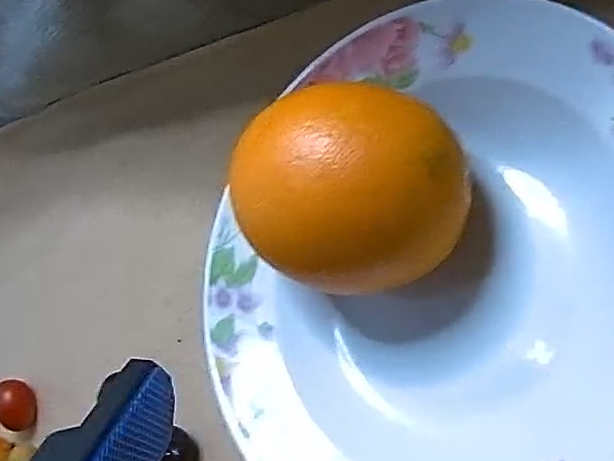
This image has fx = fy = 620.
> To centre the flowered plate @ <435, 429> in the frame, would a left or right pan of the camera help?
right
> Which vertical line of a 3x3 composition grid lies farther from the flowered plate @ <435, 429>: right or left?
left
